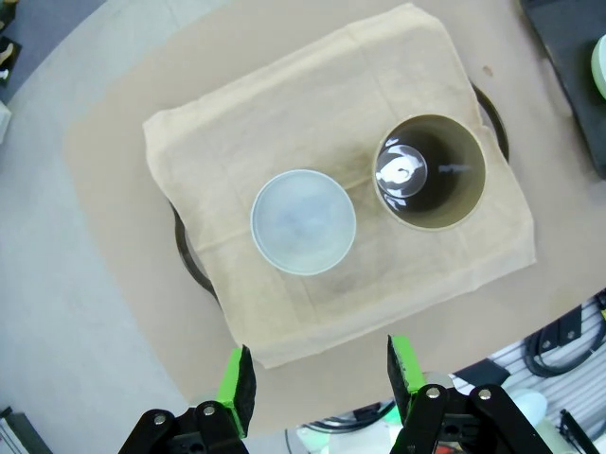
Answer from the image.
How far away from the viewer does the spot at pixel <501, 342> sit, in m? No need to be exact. It's roughly 0.43m from the lens.
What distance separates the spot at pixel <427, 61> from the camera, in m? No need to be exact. Somewhere near 0.35m.
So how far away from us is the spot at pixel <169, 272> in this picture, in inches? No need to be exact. It's about 17in away.
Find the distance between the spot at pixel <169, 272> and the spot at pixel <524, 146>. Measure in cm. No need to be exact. Close to 50cm.
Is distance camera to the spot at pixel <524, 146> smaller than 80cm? Yep.
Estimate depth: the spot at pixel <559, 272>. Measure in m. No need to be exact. Depth: 0.42m.
